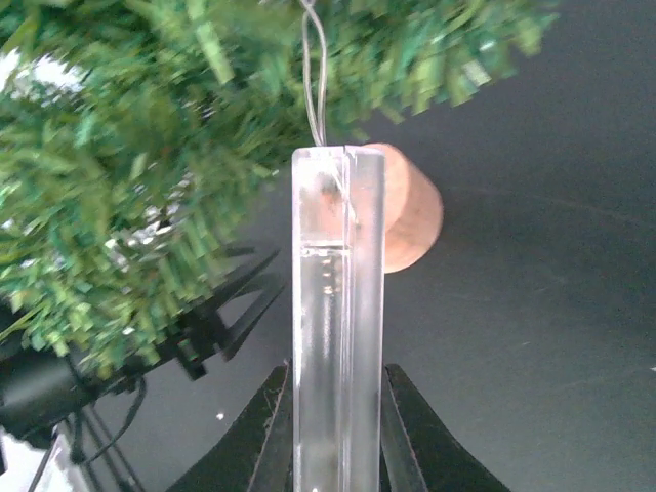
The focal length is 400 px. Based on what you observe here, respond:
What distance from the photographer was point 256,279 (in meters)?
0.345

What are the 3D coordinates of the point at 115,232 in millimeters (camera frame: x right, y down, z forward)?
(-76, -5, 145)

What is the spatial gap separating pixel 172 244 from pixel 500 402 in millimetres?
190

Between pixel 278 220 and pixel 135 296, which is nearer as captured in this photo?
pixel 135 296

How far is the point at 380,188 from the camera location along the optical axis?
8.4 centimetres

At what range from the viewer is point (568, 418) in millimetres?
198

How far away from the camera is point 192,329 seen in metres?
0.278

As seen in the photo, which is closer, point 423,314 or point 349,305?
point 349,305

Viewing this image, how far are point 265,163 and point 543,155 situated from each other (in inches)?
7.26

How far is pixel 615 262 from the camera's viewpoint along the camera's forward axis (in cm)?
20.6

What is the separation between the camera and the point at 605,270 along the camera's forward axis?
0.208 meters

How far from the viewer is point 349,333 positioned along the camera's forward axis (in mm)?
81

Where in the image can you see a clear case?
(338, 297)

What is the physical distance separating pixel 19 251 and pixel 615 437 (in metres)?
0.259

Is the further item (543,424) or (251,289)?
(251,289)

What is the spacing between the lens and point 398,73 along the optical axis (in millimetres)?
126

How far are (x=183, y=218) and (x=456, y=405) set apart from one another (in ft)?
0.605

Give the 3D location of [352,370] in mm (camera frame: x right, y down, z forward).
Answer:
(6, 25, 81)
